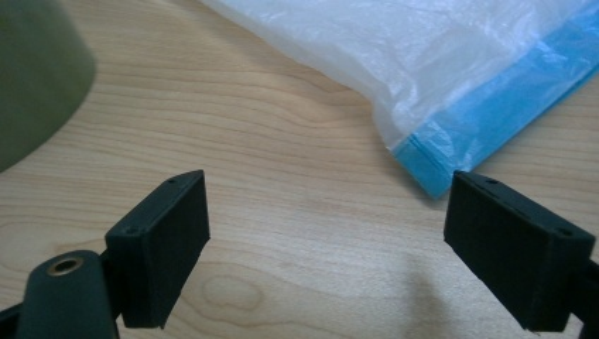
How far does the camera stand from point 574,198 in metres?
0.13

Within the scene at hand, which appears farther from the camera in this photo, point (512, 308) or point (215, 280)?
point (215, 280)

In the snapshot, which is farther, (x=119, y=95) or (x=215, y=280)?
(x=119, y=95)

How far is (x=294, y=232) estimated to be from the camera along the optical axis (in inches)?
5.28

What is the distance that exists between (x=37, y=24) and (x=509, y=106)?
0.806 ft

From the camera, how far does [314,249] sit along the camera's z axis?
0.423 feet

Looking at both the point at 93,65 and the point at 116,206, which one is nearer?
the point at 116,206

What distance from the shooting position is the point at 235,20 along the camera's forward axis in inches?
8.34

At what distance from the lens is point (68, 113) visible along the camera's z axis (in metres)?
0.19

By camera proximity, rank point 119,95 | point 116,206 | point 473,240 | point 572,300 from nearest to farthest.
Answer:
point 572,300, point 473,240, point 116,206, point 119,95

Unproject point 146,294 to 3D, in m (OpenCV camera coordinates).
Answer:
(-0.032, 0.026, 0.064)

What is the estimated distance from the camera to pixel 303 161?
154 mm

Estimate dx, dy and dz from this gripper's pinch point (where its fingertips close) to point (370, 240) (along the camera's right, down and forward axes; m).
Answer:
(0.021, 0.023, 0.016)

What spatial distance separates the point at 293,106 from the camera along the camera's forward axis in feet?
0.58

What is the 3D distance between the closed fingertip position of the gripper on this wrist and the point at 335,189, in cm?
3.2

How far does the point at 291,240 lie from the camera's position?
132 millimetres

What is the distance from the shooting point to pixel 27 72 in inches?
6.48

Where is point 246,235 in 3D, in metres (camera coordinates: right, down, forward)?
(-0.023, 0.029, 0.136)

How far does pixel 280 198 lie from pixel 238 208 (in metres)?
0.02

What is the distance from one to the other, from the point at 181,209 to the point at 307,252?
0.07m

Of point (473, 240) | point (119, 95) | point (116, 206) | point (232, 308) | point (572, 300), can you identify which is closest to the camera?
point (572, 300)

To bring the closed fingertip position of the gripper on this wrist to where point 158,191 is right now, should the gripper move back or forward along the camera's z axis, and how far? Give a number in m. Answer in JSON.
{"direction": "back", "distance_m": 0.031}

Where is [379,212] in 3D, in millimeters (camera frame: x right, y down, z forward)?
(35, 19, 135)

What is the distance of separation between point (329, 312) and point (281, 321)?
18 millimetres

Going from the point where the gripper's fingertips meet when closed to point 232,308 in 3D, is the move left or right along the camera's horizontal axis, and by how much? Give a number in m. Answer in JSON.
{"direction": "left", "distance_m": 0.035}

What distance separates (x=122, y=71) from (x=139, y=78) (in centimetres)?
2.0
